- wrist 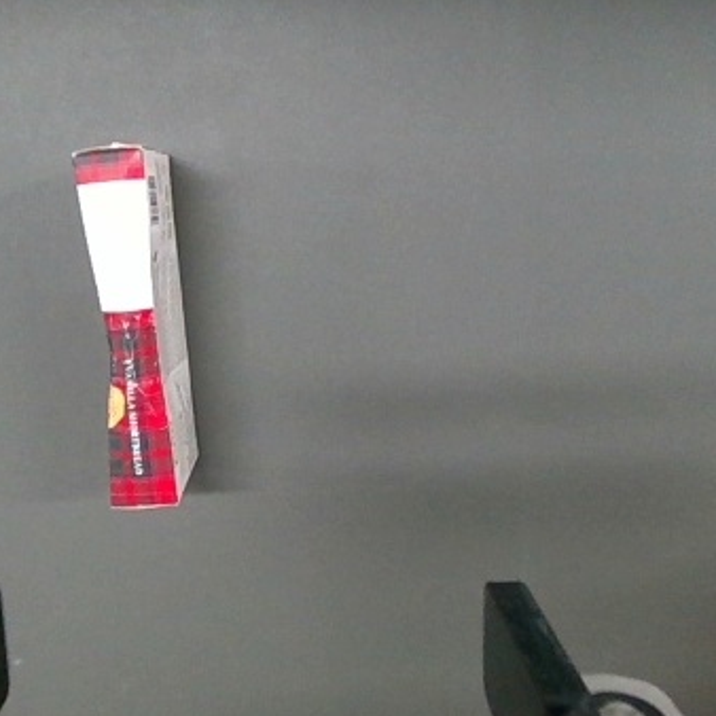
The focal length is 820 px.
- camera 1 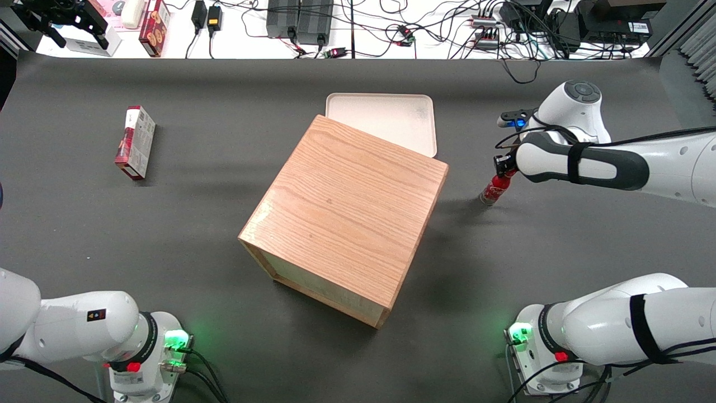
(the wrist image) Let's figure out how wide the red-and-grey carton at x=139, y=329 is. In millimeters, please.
roughly 49 millimeters

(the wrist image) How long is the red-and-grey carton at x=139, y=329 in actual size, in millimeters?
Maybe 217 millimeters.

